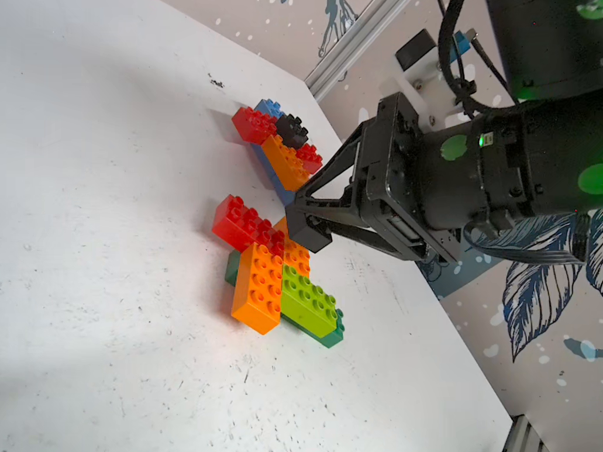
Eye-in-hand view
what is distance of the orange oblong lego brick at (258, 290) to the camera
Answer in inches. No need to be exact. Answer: Roughly 11 in from the viewpoint.
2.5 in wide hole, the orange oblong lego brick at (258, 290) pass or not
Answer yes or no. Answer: yes
